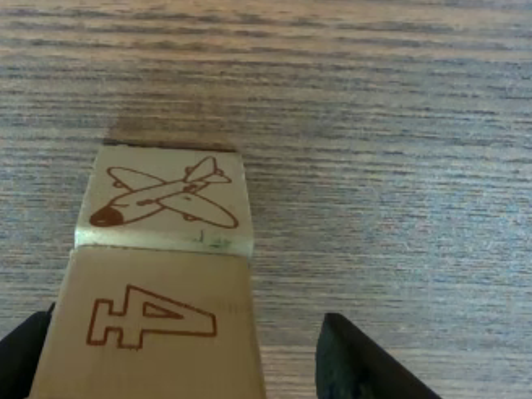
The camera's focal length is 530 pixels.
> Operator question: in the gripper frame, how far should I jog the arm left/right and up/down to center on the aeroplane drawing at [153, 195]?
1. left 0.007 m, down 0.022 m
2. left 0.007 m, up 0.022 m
2
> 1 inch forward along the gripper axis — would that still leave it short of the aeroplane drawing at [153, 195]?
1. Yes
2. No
2
